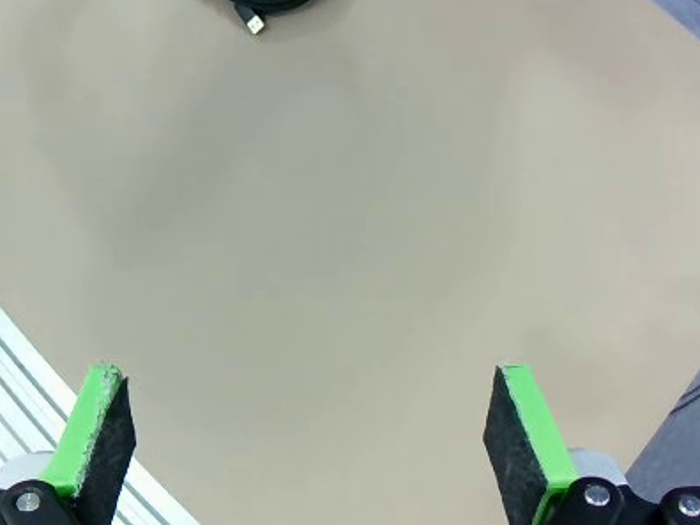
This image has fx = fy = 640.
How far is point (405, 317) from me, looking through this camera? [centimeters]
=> 48.4
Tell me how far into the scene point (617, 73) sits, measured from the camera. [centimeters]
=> 51.7
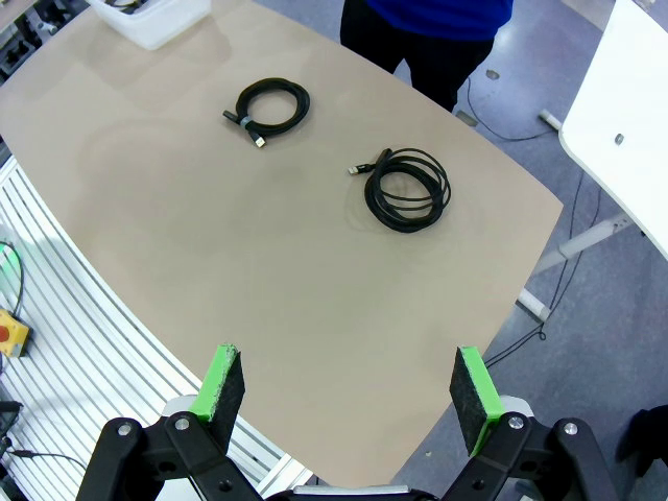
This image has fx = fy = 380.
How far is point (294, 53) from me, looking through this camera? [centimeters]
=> 65.2
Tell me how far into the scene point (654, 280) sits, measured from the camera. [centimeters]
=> 152.0
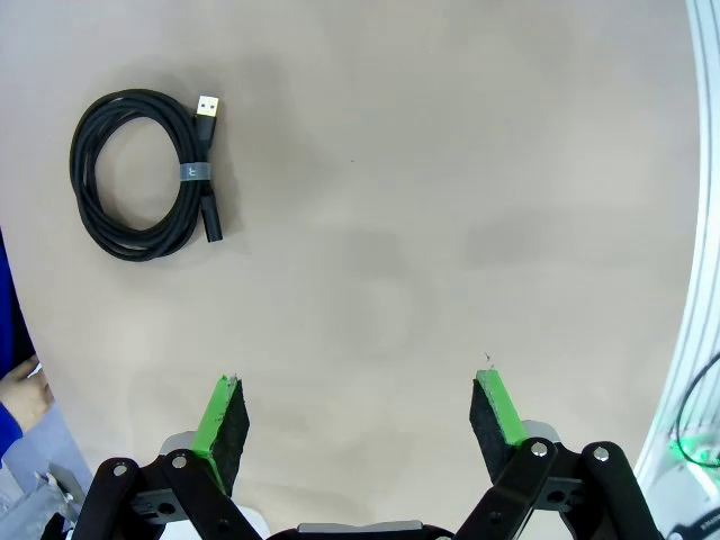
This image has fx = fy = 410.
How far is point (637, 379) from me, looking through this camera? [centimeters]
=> 25.7
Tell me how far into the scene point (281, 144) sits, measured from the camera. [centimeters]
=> 23.8
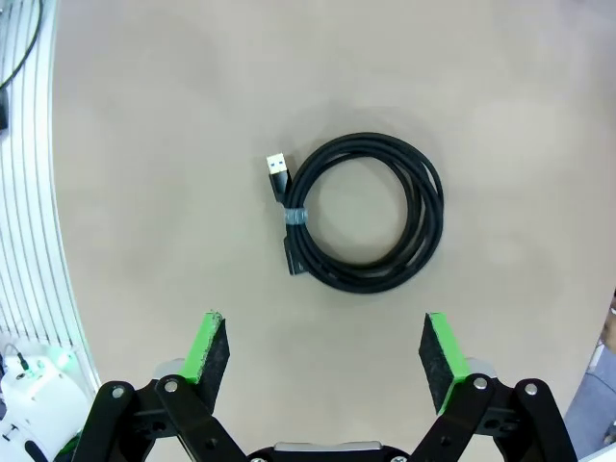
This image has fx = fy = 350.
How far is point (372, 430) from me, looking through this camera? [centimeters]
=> 33.6
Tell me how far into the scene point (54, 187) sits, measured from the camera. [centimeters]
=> 26.2
